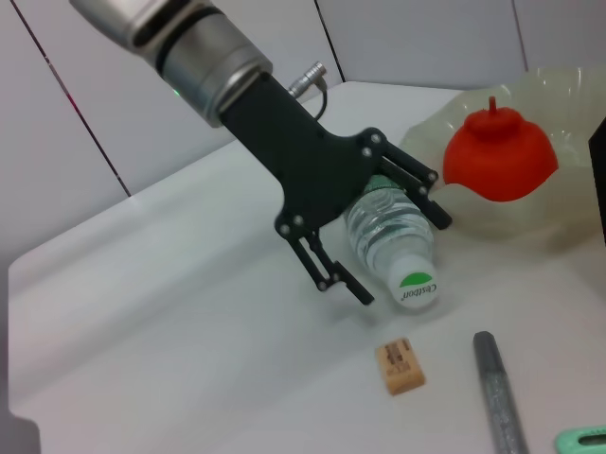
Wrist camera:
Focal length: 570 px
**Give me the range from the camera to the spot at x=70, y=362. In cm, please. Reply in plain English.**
Close to 51cm.

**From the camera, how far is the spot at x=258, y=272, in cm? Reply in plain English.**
About 53cm.

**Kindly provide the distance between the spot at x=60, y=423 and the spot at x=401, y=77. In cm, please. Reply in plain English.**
63cm or so.

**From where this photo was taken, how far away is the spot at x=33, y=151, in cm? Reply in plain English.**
I'd estimate 81cm.

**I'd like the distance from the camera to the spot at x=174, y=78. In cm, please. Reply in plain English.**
It's about 35cm away.

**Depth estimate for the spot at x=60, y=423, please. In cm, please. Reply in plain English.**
That's 44cm.

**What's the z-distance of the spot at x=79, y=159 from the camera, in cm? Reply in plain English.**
Depth: 84cm.

